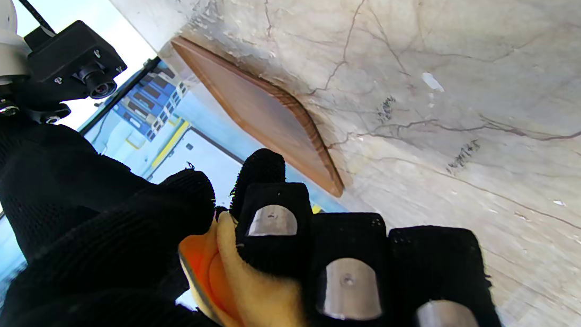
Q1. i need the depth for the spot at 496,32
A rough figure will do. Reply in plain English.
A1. The depth is 4 inches.

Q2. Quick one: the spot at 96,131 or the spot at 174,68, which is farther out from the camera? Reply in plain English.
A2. My answer is the spot at 96,131.

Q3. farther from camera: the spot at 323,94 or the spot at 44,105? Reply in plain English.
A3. the spot at 323,94

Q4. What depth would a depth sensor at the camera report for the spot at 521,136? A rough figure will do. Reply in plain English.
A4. It's 5 inches away.

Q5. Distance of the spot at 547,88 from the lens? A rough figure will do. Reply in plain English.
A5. It's roughly 4 inches from the lens.

